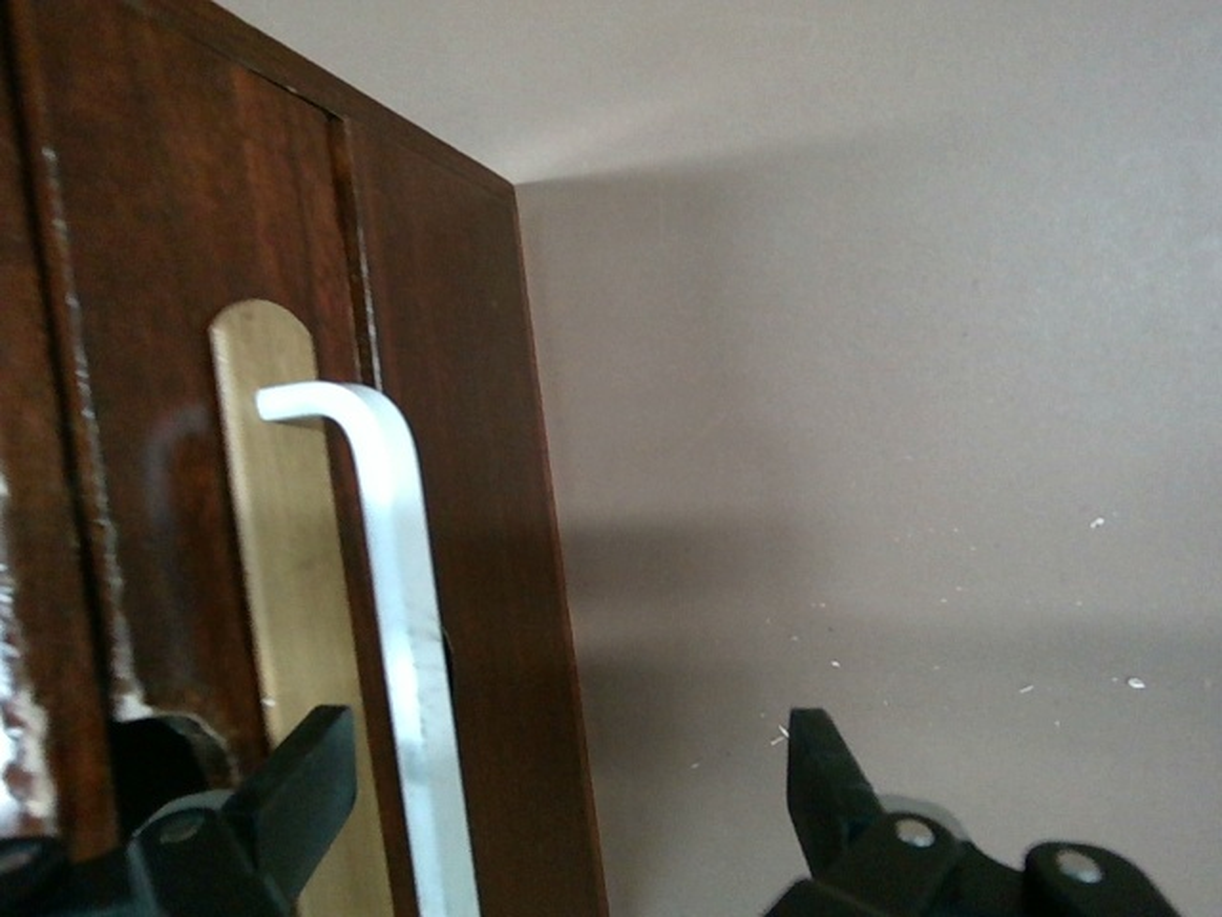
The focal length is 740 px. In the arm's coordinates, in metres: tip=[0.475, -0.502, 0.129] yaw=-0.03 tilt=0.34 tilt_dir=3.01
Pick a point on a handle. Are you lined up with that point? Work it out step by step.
Handle: pixel (367, 415)
Going straight down, the gripper lands at: (707, 605)
Offset right in the image ≈ -0.038 m
Offset up in the image ≈ 0.074 m
Image right, in the arm's axes = (cos(yaw), sin(yaw)) = (cos(-0.03), sin(-0.03)) = (1.000, -0.030)
Image up, in the arm's axes = (-sin(yaw), cos(yaw)) = (0.030, 1.000)
Move = offset right * image right + offset up * image up = -0.038 * (1.000, -0.030) + 0.074 * (0.030, 1.000) = (-0.036, 0.075) m
Goal = tip + move = (0.475, -0.502) + (-0.036, 0.075) = (0.439, -0.427) m
Length of the move = sqrt((-0.036)^2 + 0.075^2) = 0.083 m
Lined up (within 0.02 m)? 0.083 >= 0.02, so no
